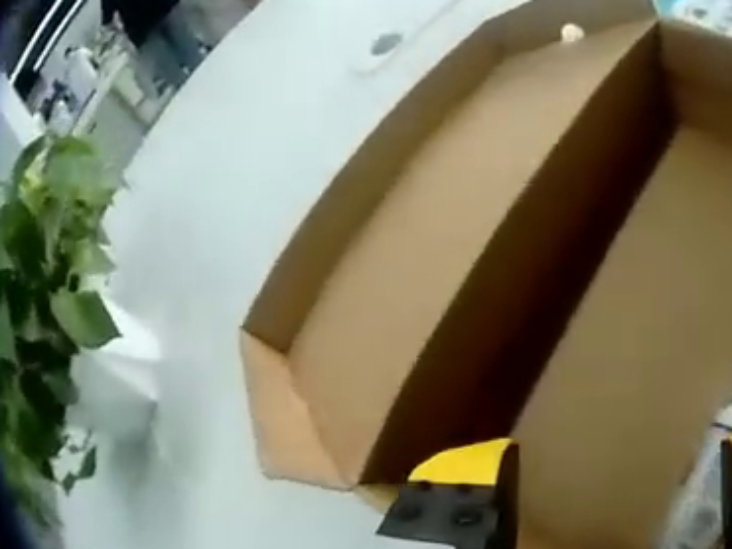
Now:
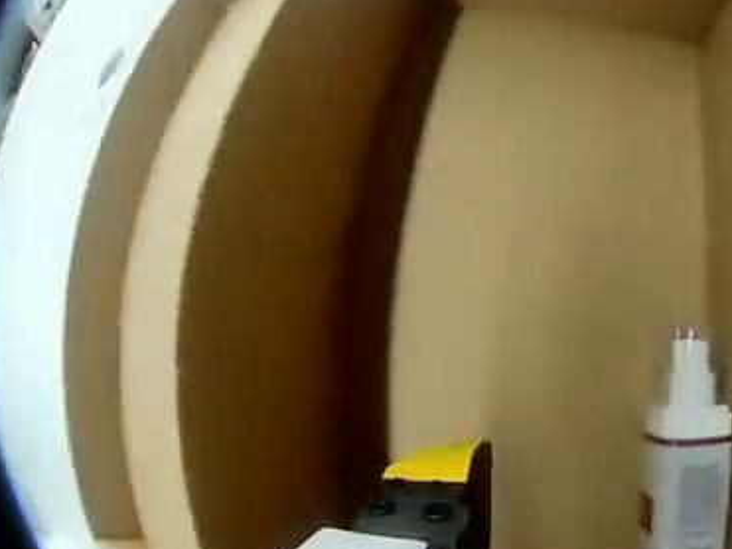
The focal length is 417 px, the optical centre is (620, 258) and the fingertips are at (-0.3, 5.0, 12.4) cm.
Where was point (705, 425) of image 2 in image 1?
out of view
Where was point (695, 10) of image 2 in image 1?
out of view
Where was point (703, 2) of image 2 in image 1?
out of view
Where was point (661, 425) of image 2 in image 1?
[722, 416]
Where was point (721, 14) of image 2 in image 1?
out of view
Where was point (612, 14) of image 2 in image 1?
out of view
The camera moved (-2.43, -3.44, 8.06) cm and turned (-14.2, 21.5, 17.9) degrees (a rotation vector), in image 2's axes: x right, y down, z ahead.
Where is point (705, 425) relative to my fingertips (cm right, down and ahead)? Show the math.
In image 1: out of view, so can't triangulate
Depth by eye ≈ 13.1 cm
Right of the camera ≈ 2.9 cm
Down from the camera ≈ 5.6 cm
From the fingertips = (right, down, depth) - fingertips = (2.9, 5.6, 13.1) - (-0.3, 5.0, 12.4) = (3.2, 0.6, 0.7) cm
Between the fingers? maybe
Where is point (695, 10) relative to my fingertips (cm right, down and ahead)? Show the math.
In image 1: out of view, so can't triangulate
Depth by eye ≈ 17.6 cm
Right of the camera ≈ 3.7 cm
Down from the camera ≈ -12.1 cm
From the fingertips = (right, down, depth) - fingertips = (3.7, -12.1, 17.6) - (-0.3, 5.0, 12.4) = (4.0, -17.1, 5.2) cm
Between the fingers? no
